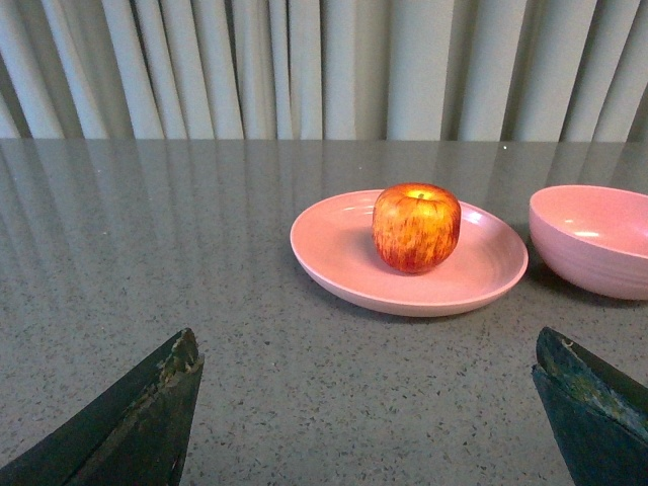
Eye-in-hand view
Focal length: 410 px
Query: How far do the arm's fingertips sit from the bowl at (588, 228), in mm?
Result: About 363 mm.
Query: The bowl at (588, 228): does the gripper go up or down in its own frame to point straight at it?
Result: Shift down.
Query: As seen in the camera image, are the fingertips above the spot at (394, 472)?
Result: Yes.
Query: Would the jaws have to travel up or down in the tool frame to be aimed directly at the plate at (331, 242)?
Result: Move down.
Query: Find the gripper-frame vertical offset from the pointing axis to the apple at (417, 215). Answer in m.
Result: Go 0.055 m down.
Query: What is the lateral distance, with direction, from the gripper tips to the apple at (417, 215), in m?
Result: Roughly 0.059 m right for the apple at (417, 215).
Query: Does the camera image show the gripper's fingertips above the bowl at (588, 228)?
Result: No.
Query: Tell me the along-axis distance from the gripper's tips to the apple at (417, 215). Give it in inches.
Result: Something like 7.4 in.
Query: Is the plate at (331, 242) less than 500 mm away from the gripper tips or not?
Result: yes
